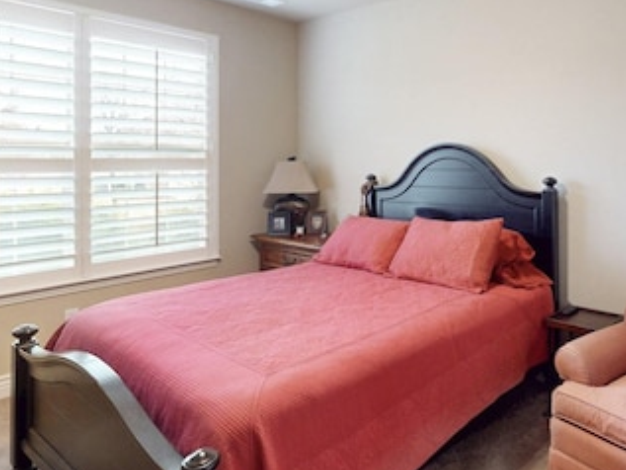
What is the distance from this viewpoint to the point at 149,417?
1.79 m

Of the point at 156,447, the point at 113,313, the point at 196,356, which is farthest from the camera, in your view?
the point at 113,313

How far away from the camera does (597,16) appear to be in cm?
277

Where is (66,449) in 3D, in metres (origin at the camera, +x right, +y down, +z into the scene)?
(-0.92, 0.78, 2.15)

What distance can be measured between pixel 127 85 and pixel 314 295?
204 cm

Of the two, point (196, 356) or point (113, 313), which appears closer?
point (196, 356)

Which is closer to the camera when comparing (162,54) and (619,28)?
(619,28)

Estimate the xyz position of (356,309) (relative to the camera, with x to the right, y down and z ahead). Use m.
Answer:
(0.21, 0.33, 2.50)

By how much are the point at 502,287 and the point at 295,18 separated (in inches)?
115

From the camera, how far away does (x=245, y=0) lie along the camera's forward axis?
391 centimetres

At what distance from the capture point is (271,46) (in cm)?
438

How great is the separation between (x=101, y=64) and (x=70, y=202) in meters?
0.93

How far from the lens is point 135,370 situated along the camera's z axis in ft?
6.56

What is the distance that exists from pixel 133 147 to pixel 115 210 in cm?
45

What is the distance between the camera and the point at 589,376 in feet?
7.03

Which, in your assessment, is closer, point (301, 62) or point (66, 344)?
point (66, 344)

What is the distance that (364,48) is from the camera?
403cm

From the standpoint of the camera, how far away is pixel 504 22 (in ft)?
10.4

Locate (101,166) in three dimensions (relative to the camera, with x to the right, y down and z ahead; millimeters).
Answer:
(-1407, -479, 3545)

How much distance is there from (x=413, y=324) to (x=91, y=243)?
231 centimetres

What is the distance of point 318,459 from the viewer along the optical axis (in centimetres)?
174

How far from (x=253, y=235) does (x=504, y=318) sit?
2351mm

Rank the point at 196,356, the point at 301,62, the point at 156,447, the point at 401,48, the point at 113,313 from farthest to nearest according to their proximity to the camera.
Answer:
the point at 301,62
the point at 401,48
the point at 113,313
the point at 196,356
the point at 156,447
